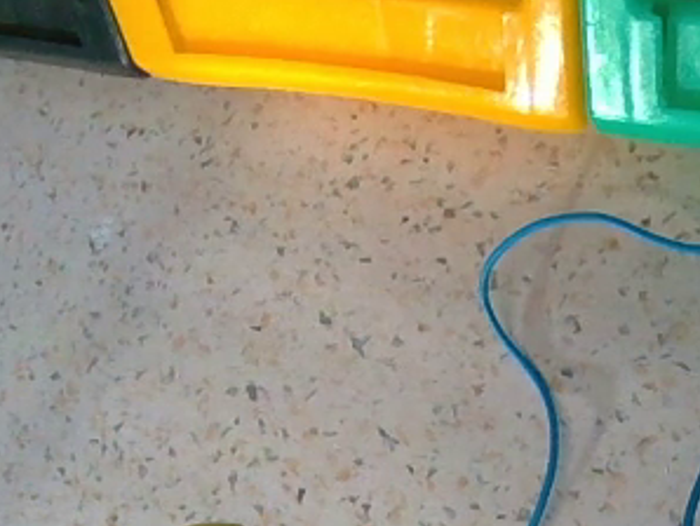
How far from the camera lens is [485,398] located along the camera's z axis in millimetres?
206

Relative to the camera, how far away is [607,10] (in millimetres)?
157

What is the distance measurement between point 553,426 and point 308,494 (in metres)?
0.063

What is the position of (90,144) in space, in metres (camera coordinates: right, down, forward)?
(-0.077, -0.036, 0.287)

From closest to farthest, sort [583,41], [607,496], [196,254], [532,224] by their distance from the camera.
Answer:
[583,41]
[607,496]
[532,224]
[196,254]

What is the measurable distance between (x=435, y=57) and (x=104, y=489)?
0.478 feet

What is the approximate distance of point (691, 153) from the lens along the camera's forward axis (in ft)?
0.637

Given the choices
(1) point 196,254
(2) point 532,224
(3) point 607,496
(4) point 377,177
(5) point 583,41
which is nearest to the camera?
(5) point 583,41

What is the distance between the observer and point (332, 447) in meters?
0.222

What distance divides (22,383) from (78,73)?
0.096 m

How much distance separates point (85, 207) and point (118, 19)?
7.0 cm

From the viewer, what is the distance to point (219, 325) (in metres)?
0.248

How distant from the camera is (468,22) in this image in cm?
17.9

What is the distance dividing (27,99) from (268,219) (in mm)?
108

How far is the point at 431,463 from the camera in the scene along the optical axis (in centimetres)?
20.9

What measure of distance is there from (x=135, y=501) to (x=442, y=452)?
0.087 metres

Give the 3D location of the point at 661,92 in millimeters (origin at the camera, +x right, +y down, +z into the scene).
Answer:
(56, -31, 160)

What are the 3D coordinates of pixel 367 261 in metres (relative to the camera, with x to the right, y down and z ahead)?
(0.005, 0.000, 0.229)

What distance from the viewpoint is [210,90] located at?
26.8 cm

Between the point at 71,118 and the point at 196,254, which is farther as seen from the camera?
the point at 71,118

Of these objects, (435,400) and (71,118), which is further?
(71,118)

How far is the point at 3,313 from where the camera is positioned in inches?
11.34
